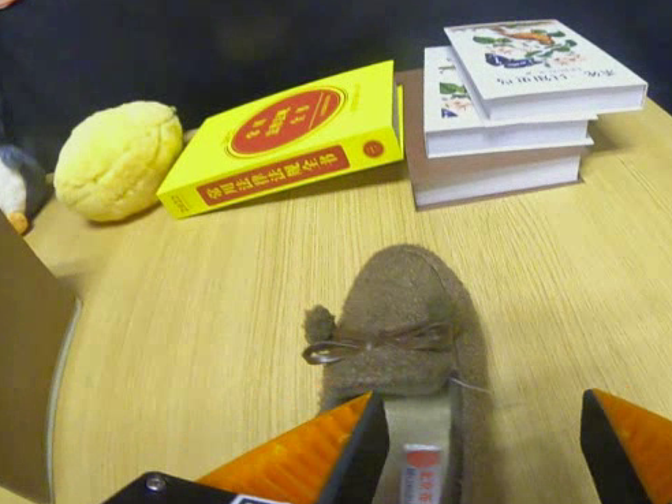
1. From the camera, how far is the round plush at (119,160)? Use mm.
Approximately 449 mm.
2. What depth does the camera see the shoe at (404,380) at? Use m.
Approximately 0.20 m.
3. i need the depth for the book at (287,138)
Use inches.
Approximately 17 in.
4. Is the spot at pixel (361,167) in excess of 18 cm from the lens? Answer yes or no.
Yes.
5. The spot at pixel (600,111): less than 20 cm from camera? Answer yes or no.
No.
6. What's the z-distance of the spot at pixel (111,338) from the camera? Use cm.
Approximately 37 cm.
